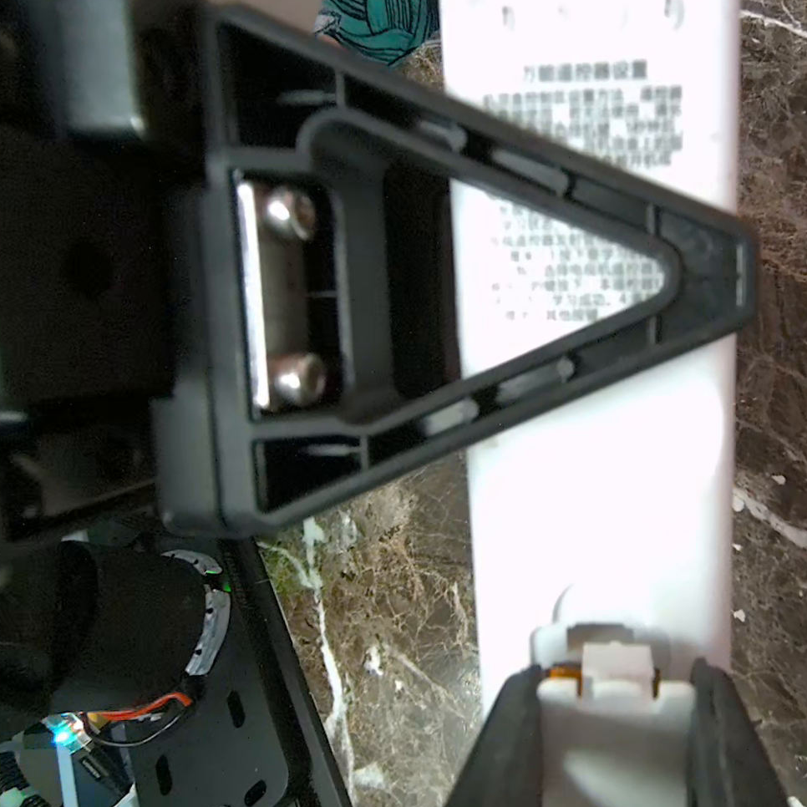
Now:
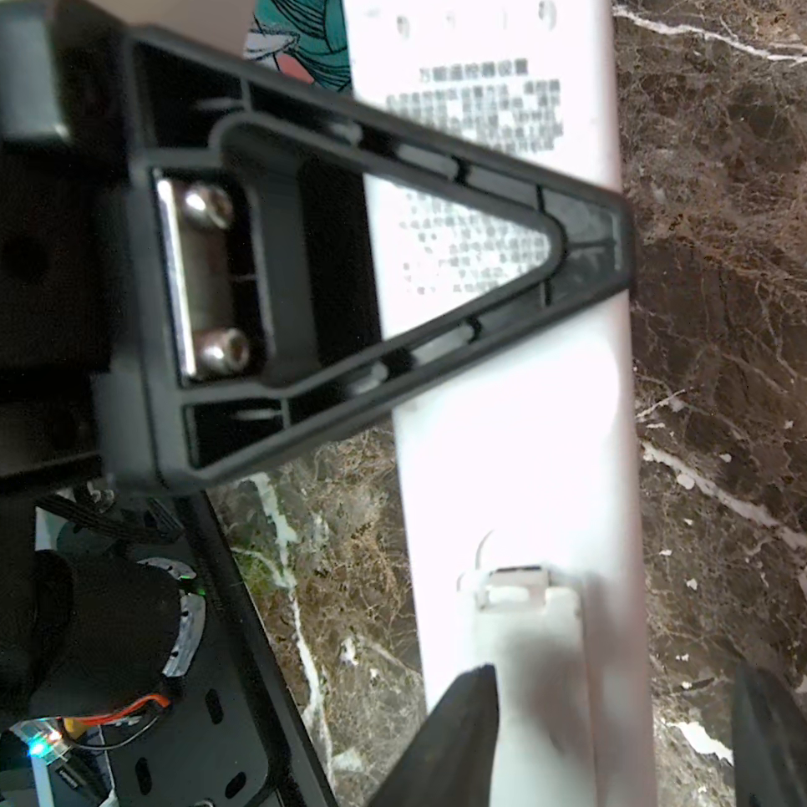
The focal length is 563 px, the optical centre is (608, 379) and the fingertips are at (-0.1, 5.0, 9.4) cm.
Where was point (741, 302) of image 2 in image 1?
[799, 311]
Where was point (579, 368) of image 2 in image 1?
[683, 412]
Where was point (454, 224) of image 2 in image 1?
[552, 243]
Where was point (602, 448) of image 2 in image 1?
[701, 501]
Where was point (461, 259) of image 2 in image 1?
[558, 282]
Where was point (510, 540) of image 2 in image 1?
[592, 593]
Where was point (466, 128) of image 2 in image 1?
[573, 136]
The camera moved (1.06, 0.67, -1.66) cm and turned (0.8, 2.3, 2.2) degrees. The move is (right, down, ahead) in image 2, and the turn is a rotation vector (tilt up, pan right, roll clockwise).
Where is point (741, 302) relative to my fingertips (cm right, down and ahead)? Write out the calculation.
In image 1: (799, 311)
Lens distortion: small
Without the rotation = (799, 311) rotated by (-0.8, -2.3, -2.2) degrees = (771, 313)
Shift in x = 771 − 741 = 30 px
Pixels from centre = 771 − 608 = 163 px
Depth = (focal length × move right − pixels from centre × move ahead) ÷ shift = (563 × 1.06 − 163 × (-1.66)) ÷ 30 = (596.78 − (-270.58)) ÷ 30 = 867.36 ÷ 30 = 28.9 cm
Right of the camera ≈ 6.8 cm
Down from the camera ≈ -3.7 cm
From the fingertips = (right, down, depth) − fingertips = (6.8, -3.7, 28.9) − (-0.1, 5.0, 9.4) = (6.9, -8.7, 19.5) cm
Between the fingers? no
